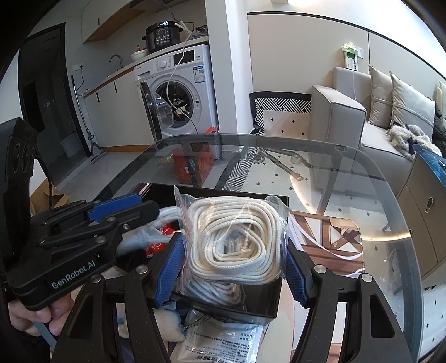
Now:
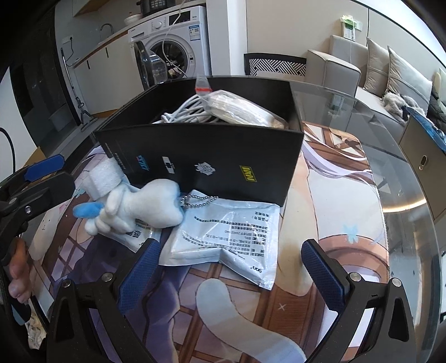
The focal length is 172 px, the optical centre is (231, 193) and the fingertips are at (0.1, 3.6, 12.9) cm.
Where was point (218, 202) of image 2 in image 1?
[212, 322]
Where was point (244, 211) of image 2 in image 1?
[232, 330]
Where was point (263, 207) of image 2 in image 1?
[248, 328]
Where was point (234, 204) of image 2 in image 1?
[225, 325]
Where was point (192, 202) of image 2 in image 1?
[191, 321]
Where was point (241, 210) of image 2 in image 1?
[230, 329]
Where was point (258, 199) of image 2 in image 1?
[245, 321]
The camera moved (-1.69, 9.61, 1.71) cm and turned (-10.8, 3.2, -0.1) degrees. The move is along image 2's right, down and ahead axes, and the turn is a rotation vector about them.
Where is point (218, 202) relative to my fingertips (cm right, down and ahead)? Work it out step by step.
Match in image 1: (212, 322)
Lens distortion: too large to triangulate
Depth ≈ 14.3 cm
Right of the camera = (x - centre x) × depth / focal length = (218 - 231) × 14.3 / 172 = -1.1 cm
Down from the camera = (y - centre y) × depth / focal length = (202 - 193) × 14.3 / 172 = 0.7 cm
From the fingertips = (right, down, depth) - fingertips = (-1.1, 0.7, 14.3) - (0.1, 3.6, 12.9) = (-1.2, -2.9, 1.4) cm
Is that point where the fingertips would close? no
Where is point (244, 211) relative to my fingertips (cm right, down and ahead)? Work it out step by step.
Match in image 1: (232, 330)
Lens distortion: too large to triangulate
Depth ≈ 13.5 cm
Right of the camera = (x - centre x) × depth / focal length = (244 - 231) × 13.5 / 172 = 1.0 cm
Down from the camera = (y - centre y) × depth / focal length = (211 - 193) × 13.5 / 172 = 1.4 cm
From the fingertips = (right, down, depth) - fingertips = (1.0, 1.4, 13.5) - (0.1, 3.6, 12.9) = (0.9, -2.2, 0.6) cm
Is that point where the fingertips would close? no
